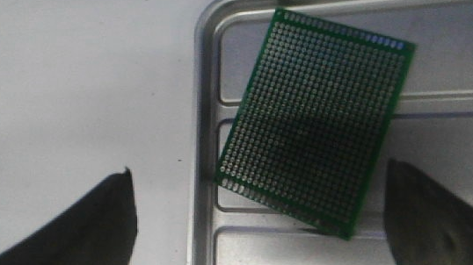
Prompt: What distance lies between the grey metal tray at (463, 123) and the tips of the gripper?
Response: Around 3.7 inches

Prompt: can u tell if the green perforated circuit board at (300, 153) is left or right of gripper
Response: Right

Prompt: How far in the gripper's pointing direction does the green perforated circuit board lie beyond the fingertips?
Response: Around 2.3 inches

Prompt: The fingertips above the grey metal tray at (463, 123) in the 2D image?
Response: No

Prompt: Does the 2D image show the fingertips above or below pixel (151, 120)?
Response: Below

